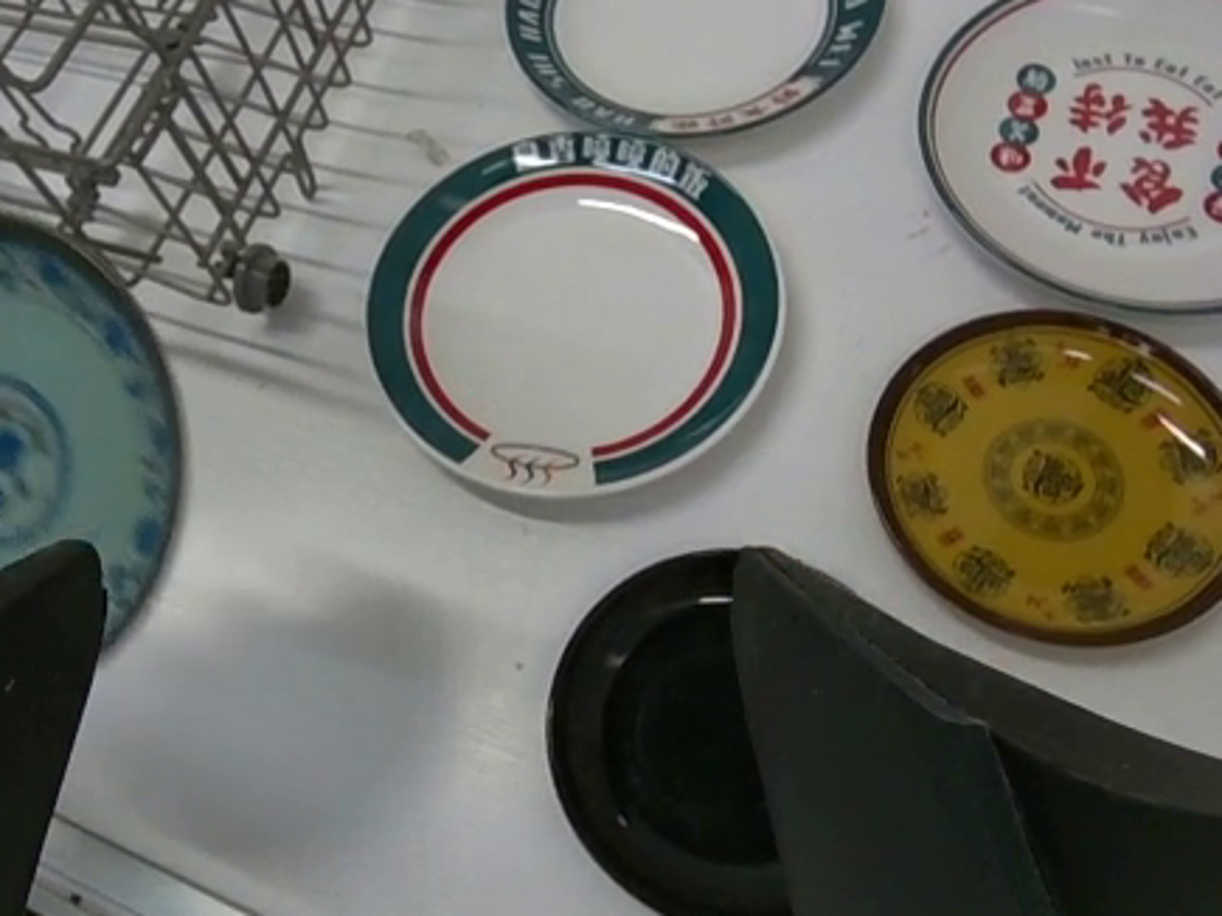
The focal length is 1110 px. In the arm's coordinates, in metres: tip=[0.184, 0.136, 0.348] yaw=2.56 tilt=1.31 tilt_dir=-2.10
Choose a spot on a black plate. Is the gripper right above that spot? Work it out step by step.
Black plate: pixel (650, 757)
Spot straight below the gripper: (614, 813)
Offset right in the picture ≈ 0.015 m
Offset up in the picture ≈ 0.023 m
Picture right, in the arm's axes = (cos(yaw), sin(yaw)) = (cos(2.56), sin(2.56)) = (-0.836, 0.549)
Picture up, in the arm's axes = (-sin(yaw), cos(yaw)) = (-0.549, -0.836)
Move = offset right × picture right + offset up × picture up = 0.015 × (-0.836, 0.549) + 0.023 × (-0.549, -0.836) = (-0.025, -0.011) m
Goal = tip + move = (0.184, 0.136) + (-0.025, -0.011) = (0.159, 0.125) m
Length of the move = √((-0.025)² + (-0.011)²) = 0.027 m
Lined up (within 0.02 m)? 0.027 ≥ 0.02, so no
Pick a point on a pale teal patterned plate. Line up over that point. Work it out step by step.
Pale teal patterned plate: pixel (1, 422)
Spot straight below the gripper: (614, 813)
Offset right in the picture ≈ -0.169 m
Offset up in the picture ≈ 0.100 m
Picture right, in the arm's axes = (cos(yaw), sin(yaw)) = (cos(2.56), sin(2.56)) = (-0.836, 0.549)
Picture up, in the arm's axes = (-sin(yaw), cos(yaw)) = (-0.549, -0.836)
Move = offset right × picture right + offset up × picture up = -0.169 × (-0.836, 0.549) + 0.100 × (-0.549, -0.836) = (0.086, -0.176) m
Goal = tip + move = (0.184, 0.136) + (0.086, -0.176) = (0.270, -0.040) m
Length of the move = √(0.086² + (-0.176)²) = 0.196 m
Already lined up (within 0.02 m)? 0.196 ≥ 0.02, so no
